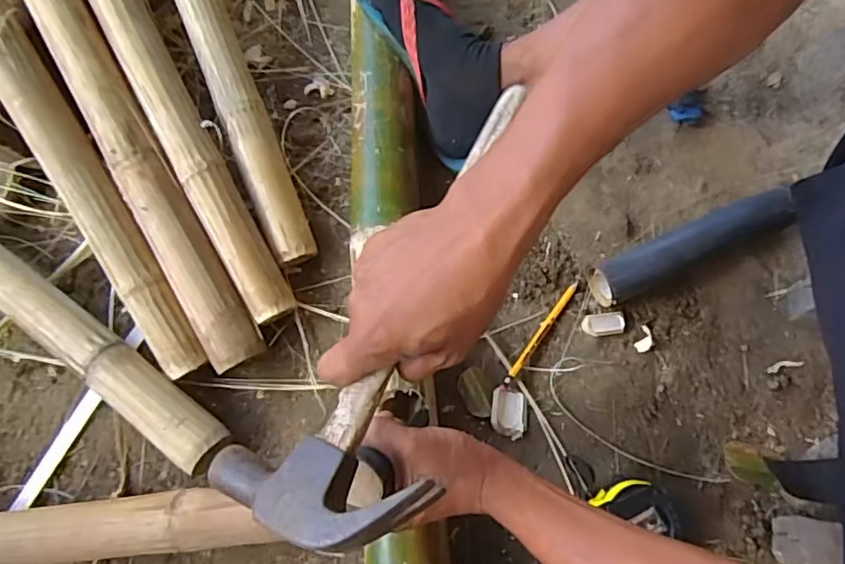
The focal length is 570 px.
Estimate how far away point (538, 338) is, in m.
0.587
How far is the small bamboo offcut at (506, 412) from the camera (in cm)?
56.4
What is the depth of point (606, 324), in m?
0.593
